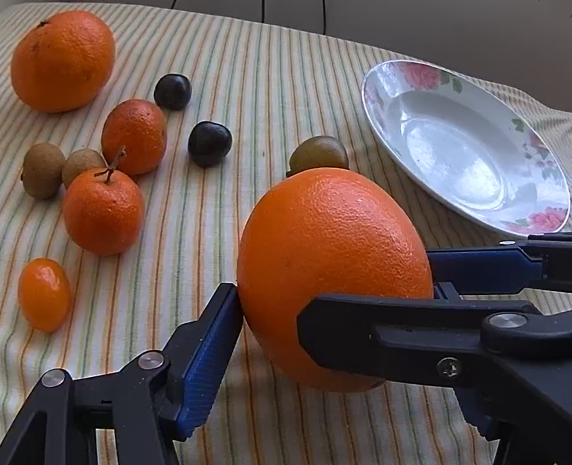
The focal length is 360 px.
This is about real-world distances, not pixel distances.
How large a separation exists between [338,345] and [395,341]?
0.02 m

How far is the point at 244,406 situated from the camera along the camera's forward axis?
12.2 cm

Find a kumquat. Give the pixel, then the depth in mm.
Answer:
[44,293], 113 mm

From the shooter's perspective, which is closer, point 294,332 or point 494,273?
point 294,332

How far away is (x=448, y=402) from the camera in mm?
135

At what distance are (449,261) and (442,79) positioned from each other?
207mm

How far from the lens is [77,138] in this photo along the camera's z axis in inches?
7.03

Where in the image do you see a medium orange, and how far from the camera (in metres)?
[63, 62], 0.155 metres

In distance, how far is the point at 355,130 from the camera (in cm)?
23.4

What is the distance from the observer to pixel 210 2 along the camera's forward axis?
1.311ft

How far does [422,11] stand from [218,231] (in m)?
0.47

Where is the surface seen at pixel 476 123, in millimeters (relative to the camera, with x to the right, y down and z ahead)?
(158, -89, 259)

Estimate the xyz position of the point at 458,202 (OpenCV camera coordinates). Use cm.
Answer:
(10.7, -1.8, 20.6)

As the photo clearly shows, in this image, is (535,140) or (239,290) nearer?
(239,290)

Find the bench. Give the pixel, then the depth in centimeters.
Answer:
(285,461), 11.3 centimeters

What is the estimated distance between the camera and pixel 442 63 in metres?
0.50

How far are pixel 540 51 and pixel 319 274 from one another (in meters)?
0.66

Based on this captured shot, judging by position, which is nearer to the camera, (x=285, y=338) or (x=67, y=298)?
(x=285, y=338)

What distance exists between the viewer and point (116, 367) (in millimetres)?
118

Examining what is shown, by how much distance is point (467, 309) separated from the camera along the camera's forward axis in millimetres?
59
